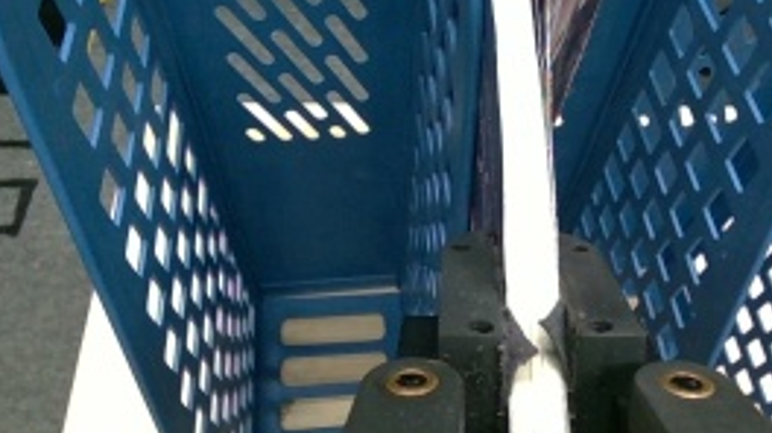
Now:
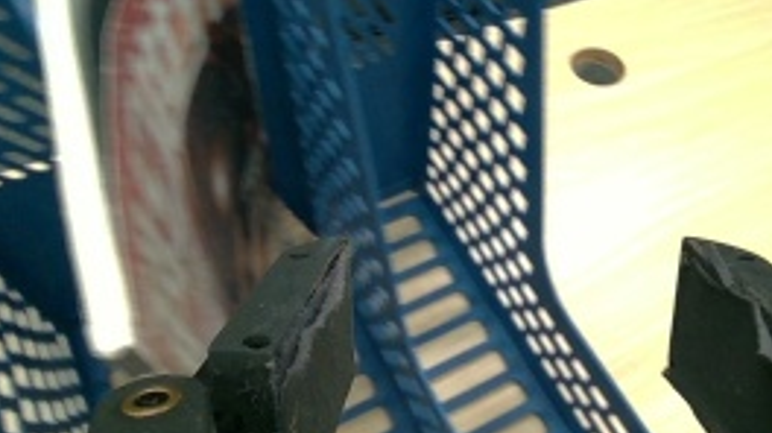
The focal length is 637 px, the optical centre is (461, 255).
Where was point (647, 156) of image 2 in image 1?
out of view
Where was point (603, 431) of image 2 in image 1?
out of view
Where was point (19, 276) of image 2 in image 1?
[238, 235]
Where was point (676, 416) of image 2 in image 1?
out of view
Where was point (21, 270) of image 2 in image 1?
[244, 231]
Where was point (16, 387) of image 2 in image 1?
[209, 380]
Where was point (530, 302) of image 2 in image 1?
out of view
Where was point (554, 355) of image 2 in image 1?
out of view
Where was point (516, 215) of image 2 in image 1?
out of view
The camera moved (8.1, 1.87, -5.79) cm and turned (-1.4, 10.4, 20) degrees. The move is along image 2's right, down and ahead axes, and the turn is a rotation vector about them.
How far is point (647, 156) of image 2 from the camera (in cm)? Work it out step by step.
Same point in image 1: out of view, so can't triangulate
Depth by eye ≈ 51.8 cm
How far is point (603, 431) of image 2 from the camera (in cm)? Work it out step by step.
Same point in image 1: out of view, so can't triangulate
Depth by eye ≈ 35.3 cm
